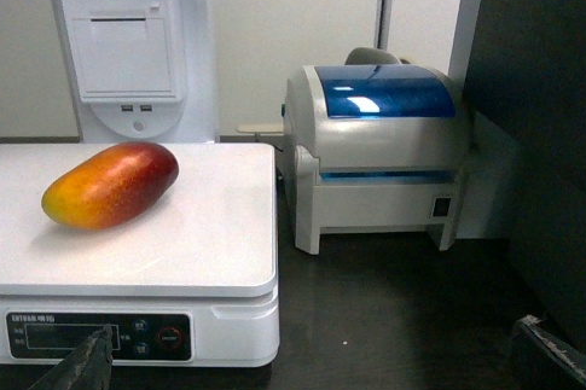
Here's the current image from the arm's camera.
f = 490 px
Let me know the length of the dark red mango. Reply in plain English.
In the real world, the longest dimension of the dark red mango is about 111 millimeters.
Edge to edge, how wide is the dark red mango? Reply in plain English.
From the image, the width of the dark red mango is estimated at 58 millimeters.
